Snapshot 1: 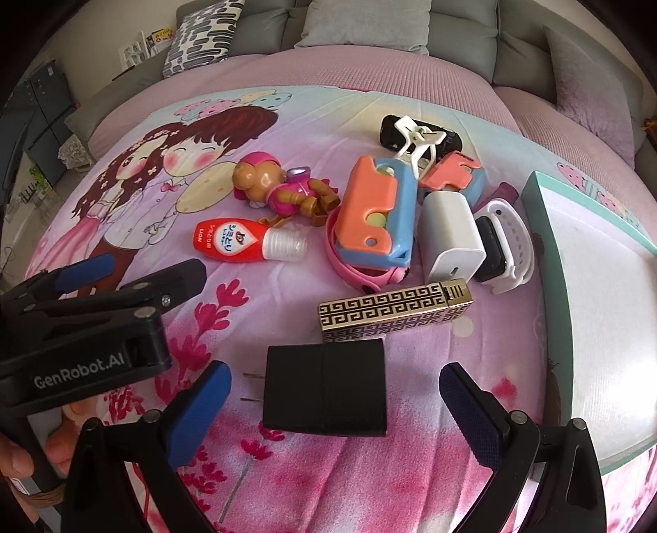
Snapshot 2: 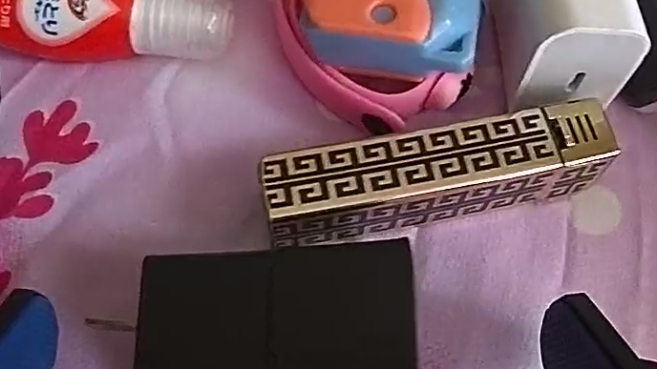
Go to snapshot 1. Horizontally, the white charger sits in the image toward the right.
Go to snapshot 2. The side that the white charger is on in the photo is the right.
